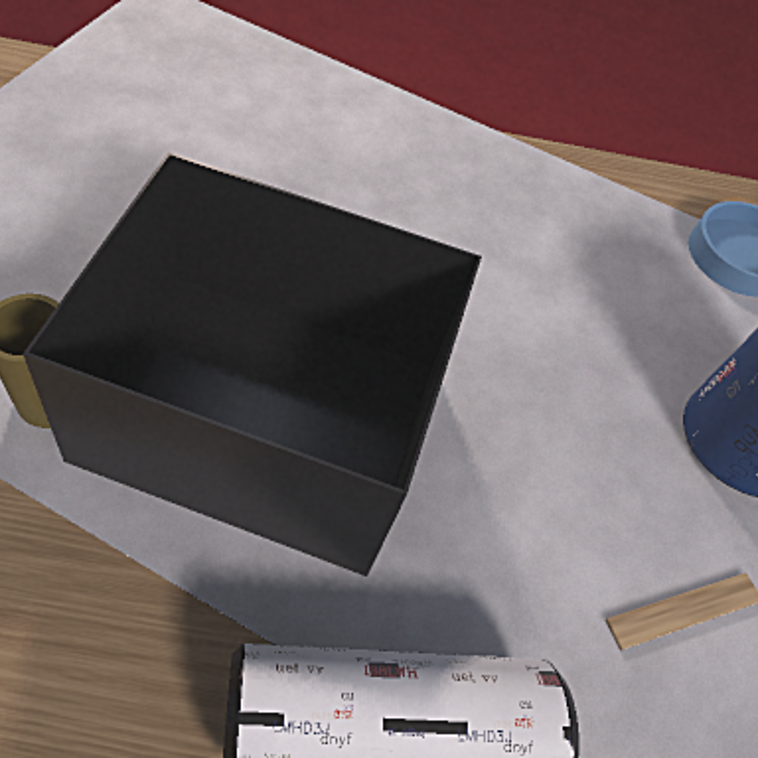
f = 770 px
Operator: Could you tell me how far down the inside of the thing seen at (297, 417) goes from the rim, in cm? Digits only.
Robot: 9.3
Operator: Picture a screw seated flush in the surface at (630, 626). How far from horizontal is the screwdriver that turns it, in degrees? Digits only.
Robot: 90
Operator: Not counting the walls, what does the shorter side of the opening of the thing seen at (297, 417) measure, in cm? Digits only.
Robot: 12.8
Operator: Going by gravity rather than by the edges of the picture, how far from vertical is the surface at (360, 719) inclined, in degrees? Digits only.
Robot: 81
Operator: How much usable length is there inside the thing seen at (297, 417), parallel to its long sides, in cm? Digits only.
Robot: 15.7
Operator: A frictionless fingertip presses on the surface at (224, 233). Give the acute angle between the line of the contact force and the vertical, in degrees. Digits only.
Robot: 90
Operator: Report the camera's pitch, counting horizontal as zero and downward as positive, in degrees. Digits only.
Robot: 55
